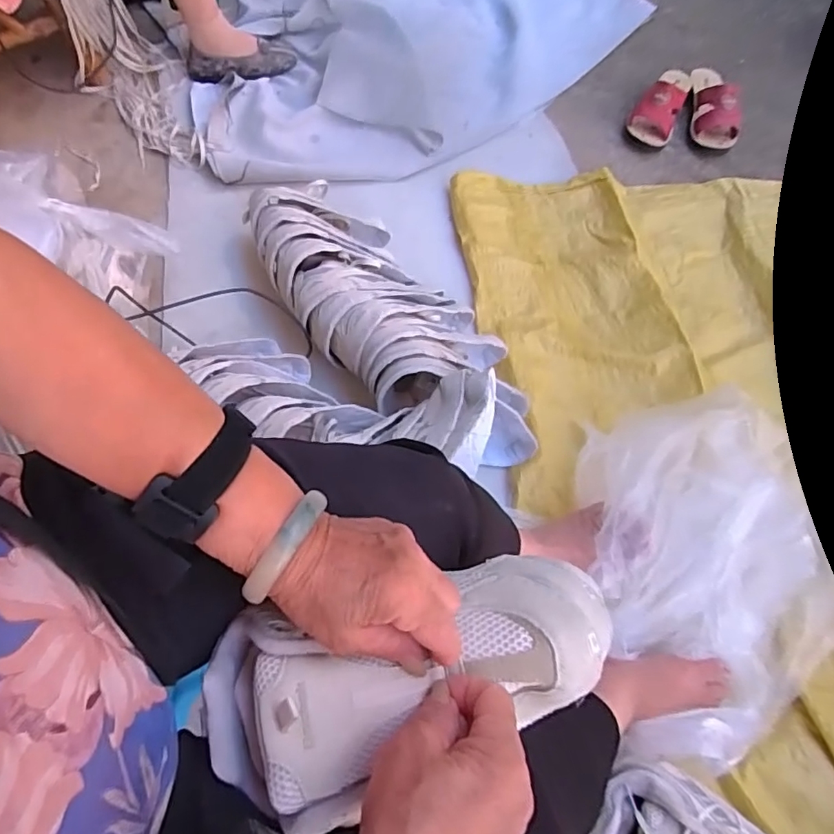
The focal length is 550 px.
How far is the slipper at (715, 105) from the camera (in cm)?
109.9
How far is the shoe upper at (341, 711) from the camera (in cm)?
32.2
